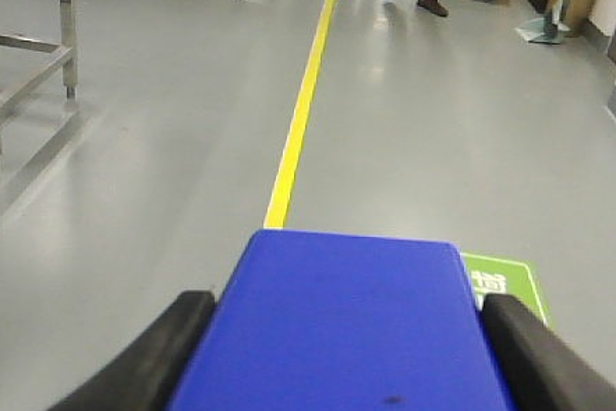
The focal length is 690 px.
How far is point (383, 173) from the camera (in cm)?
237.9
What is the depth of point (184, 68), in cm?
286.9
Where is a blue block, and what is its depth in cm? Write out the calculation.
Location: (340, 401)
Edge pixels: (181, 379), (499, 379)
Size in the image = 499 - 181 = 318 px
Actual size ≈ 4.3 cm
Depth = focal length * actual size / size in the image = 690 * 4.3 / 318 = 9.3 cm
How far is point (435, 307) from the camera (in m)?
0.111
